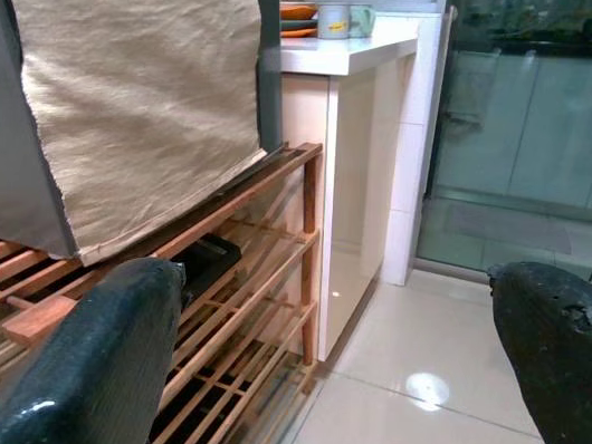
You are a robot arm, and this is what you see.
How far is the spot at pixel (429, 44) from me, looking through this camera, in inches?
Looks like 43.4 inches.

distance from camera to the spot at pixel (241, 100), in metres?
Around 0.603 metres.

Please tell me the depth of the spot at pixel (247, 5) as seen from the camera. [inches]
Looks like 22.2 inches.

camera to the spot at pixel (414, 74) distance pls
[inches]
Depth: 44.9 inches.

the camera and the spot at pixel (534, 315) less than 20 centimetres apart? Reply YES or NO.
YES.

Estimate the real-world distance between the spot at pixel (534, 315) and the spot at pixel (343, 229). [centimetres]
~92.0 centimetres

